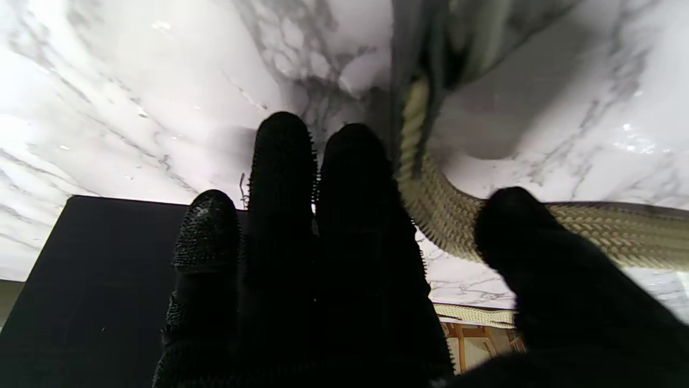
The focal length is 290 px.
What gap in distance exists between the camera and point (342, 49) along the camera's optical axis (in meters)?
0.08

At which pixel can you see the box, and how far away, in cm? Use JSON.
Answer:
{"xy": [107, 258], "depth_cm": 15.3}

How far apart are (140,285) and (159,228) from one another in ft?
0.10

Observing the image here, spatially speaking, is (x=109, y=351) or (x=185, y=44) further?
(x=109, y=351)

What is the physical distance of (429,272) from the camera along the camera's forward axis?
0.26 metres

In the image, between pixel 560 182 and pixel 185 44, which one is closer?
pixel 185 44

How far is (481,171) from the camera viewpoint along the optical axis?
0.12 meters

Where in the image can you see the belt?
(447, 215)

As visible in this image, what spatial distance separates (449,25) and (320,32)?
32 mm

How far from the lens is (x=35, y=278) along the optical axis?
0.14 meters

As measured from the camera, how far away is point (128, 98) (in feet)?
0.33

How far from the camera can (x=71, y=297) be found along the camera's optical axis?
0.14 meters

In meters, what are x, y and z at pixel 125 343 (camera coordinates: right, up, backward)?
(-0.100, -0.069, -0.138)

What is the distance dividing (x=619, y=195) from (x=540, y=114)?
79 millimetres

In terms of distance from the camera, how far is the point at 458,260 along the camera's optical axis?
0.758 ft

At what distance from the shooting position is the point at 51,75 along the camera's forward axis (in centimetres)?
9.3

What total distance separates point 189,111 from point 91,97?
1.28 inches

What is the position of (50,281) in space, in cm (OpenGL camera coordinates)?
(-14.3, -4.2, -14.4)

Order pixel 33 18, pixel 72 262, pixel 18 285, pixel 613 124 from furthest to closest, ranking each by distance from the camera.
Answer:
pixel 18 285 > pixel 72 262 > pixel 613 124 > pixel 33 18
